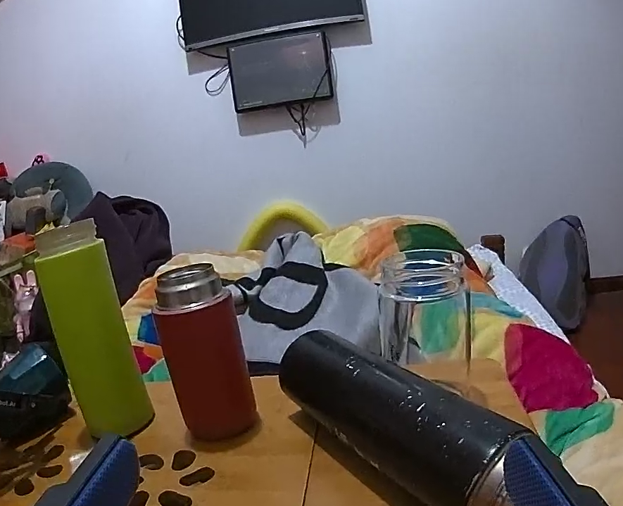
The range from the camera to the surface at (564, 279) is 155 cm.
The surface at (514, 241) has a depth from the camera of 183 cm.
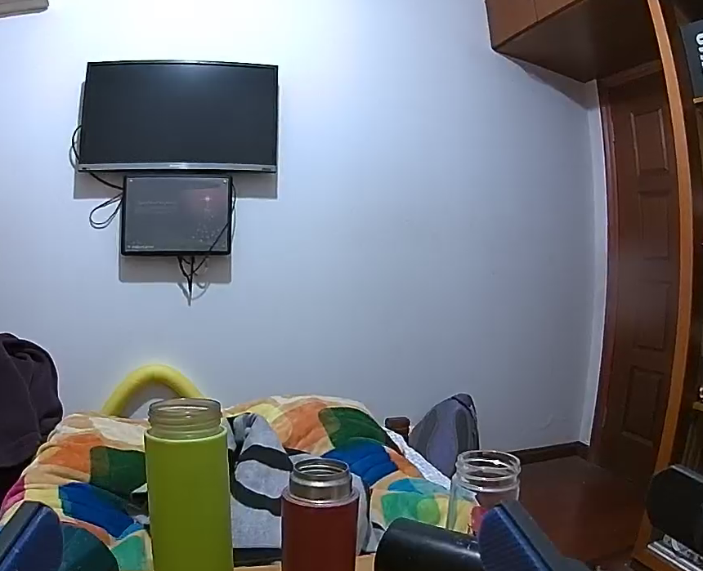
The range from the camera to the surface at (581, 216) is 250 cm.
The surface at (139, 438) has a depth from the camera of 94 cm.
